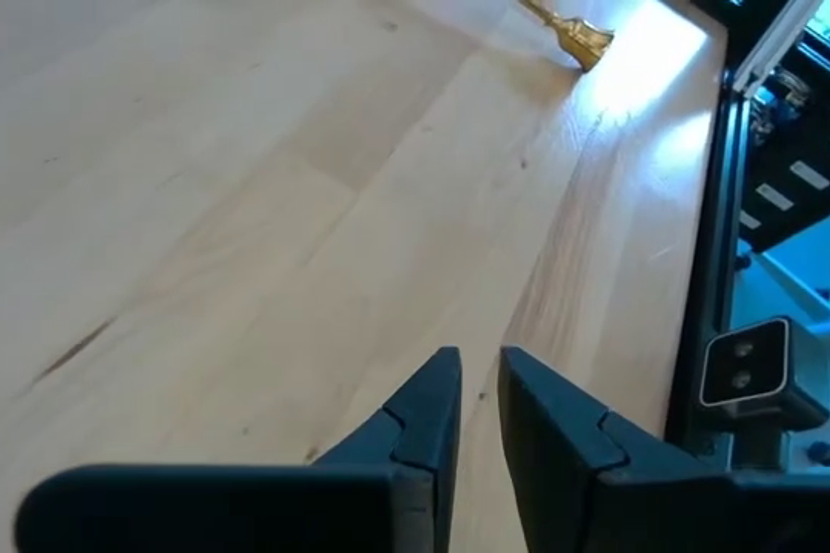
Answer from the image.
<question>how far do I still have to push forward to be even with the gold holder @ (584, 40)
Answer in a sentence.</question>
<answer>Measured along the approach axis, the fingertips are short of the gold holder @ (584, 40) by 26.7 cm.</answer>
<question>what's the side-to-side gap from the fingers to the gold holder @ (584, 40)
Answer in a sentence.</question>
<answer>The lateral move that lines the hand up with the gold holder @ (584, 40) is 9.1 cm to the right.</answer>
